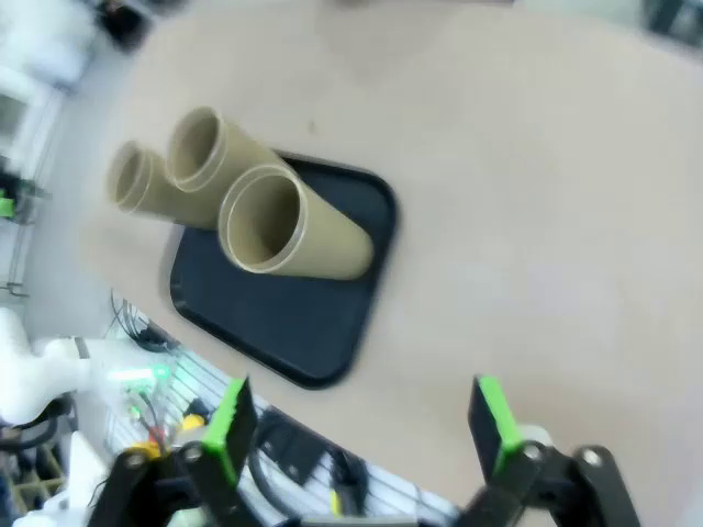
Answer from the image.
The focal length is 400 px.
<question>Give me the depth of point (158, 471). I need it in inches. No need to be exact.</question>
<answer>4</answer>
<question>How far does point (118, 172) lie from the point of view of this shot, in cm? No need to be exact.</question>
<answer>43</answer>
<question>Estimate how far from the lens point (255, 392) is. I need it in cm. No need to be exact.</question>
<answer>49</answer>
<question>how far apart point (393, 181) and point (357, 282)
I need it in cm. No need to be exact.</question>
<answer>12</answer>
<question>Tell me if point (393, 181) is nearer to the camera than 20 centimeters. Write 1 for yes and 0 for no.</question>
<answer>0</answer>
